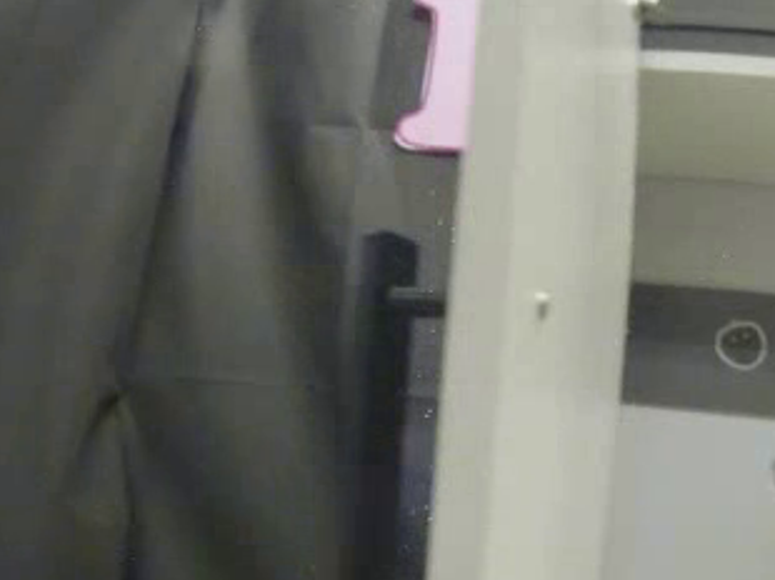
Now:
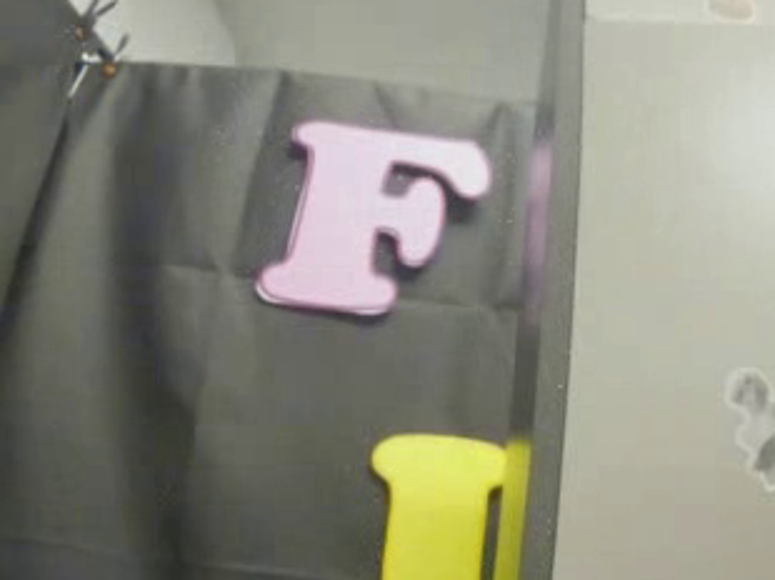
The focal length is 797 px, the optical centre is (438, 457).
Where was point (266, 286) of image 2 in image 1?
[403, 135]
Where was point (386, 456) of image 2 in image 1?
hidden
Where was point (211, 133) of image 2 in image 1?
[338, 6]
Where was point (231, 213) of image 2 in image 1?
[365, 74]
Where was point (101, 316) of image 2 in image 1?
[256, 176]
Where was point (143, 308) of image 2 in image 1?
[295, 165]
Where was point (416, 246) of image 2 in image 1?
hidden
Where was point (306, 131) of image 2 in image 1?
out of view
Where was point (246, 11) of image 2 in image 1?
out of view
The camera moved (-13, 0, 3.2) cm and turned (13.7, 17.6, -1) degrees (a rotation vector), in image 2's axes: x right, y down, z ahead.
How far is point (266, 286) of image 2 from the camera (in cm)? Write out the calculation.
Match in image 1: (403, 135)
Lens distortion: too large to triangulate
Depth by eye ≈ 105.3 cm
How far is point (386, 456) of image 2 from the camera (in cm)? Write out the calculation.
Match in image 1: hidden, so can't triangulate
Depth by eye ≈ 99.7 cm
